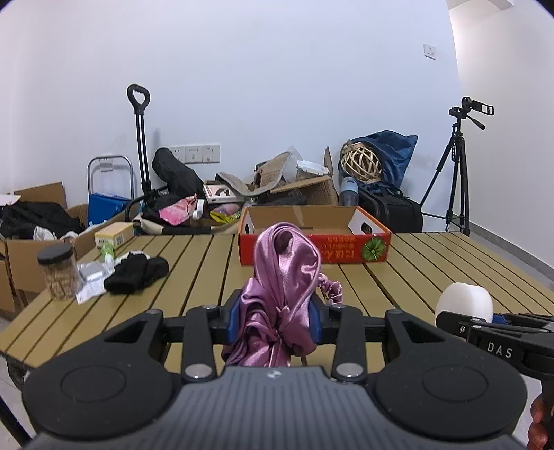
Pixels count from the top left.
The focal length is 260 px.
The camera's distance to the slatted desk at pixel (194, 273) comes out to 510 mm.
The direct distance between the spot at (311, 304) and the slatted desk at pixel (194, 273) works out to 433 mm.
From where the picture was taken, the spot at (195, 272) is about 514 mm away.
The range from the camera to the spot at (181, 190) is 1091 mm.
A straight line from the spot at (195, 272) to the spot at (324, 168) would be 648 mm long.
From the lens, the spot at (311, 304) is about 121 mm away.
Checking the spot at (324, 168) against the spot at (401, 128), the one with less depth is the spot at (324, 168).
